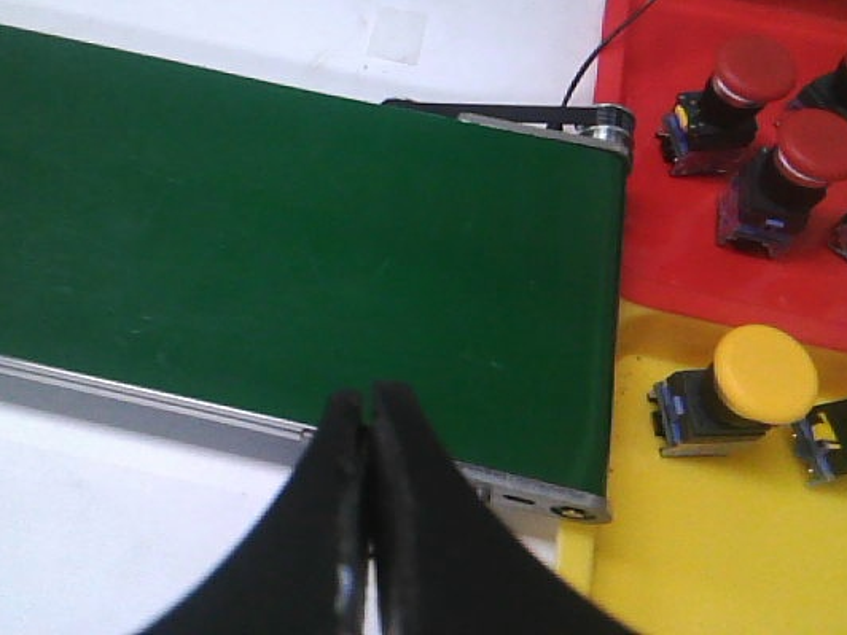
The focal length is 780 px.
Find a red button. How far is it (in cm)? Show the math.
Pixel: (757, 70)
Edge pixels: (715, 69), (795, 69)
Size in the image = 795 − 715 = 80 px
Physical size ≈ 3.5 cm
Distance = focal length × physical size / size in the image = 780 × 3.5 / 80 = 34.1 cm
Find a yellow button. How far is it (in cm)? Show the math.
Pixel: (768, 379)
Edge pixels: (715, 374), (815, 374)
Size in the image = 815 − 715 = 100 px
Physical size ≈ 3.7 cm
Distance = focal length × physical size / size in the image = 780 × 3.7 / 100 = 28.9 cm
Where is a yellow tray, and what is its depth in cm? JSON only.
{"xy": [717, 546], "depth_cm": 33.7}
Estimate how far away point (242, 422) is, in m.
0.29
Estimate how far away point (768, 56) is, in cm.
36.5
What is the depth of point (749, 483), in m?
0.35
